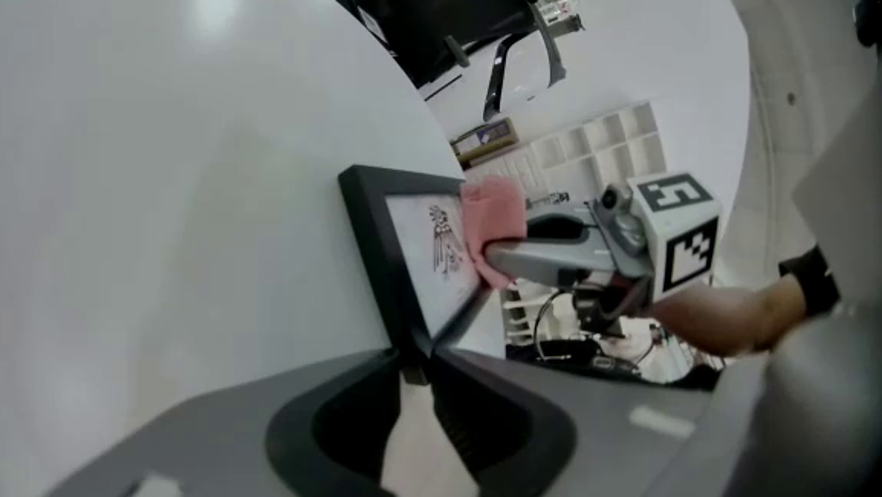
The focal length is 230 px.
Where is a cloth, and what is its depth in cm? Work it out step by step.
Position in the image: (491, 224)
Edges: (463, 235), (525, 230)
Apparent size = √((525 - 463)² + (235 - 230)²) = 62 px
Real size ≈ 5.3 cm
Distance = focal length · real size / apparent size = 230 · 5.3 / 62 = 19.7 cm
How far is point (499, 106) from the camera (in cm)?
105.2
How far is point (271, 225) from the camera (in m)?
0.083
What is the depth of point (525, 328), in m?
2.494
